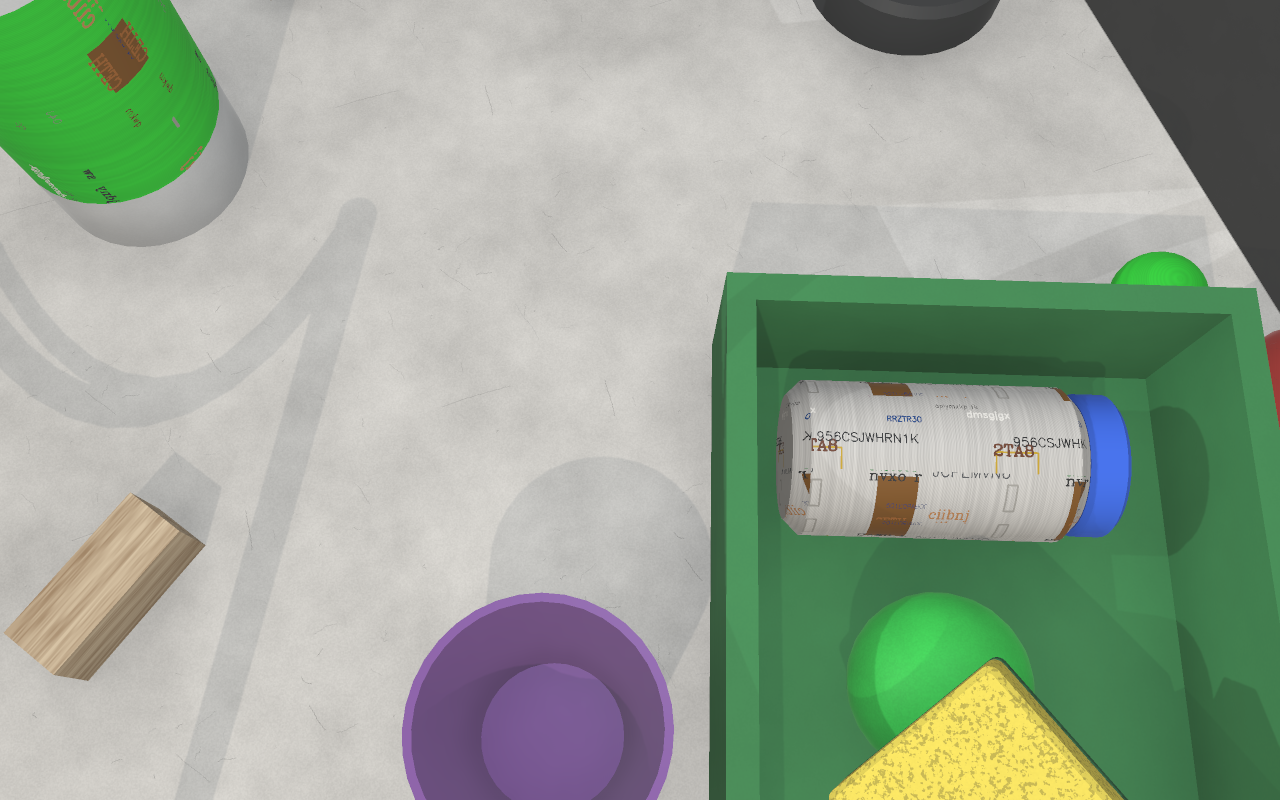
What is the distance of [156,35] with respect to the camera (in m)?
0.414

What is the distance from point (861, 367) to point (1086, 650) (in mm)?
146

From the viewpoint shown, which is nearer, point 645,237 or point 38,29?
point 38,29

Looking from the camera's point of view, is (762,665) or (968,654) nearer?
(968,654)

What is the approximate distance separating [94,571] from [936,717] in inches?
12.36

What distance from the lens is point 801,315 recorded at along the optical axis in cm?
42.6

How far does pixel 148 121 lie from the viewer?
0.430 m

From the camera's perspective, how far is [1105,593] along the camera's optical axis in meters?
0.452

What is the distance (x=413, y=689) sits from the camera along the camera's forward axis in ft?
1.184

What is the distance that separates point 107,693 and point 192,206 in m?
0.207

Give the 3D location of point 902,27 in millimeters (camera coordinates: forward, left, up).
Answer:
(513, -122, 173)

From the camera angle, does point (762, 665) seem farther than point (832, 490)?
Yes

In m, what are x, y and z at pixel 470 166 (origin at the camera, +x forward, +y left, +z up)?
(0.514, 0.079, 0.109)

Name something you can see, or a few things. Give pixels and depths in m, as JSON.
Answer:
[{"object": "jar", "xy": [950, 461], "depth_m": 0.406}, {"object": "block", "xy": [104, 589], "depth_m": 0.421}]

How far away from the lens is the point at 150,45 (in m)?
0.412

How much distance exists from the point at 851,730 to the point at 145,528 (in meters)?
0.286

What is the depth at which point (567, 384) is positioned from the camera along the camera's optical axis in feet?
1.576

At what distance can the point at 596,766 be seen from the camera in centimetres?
42.6
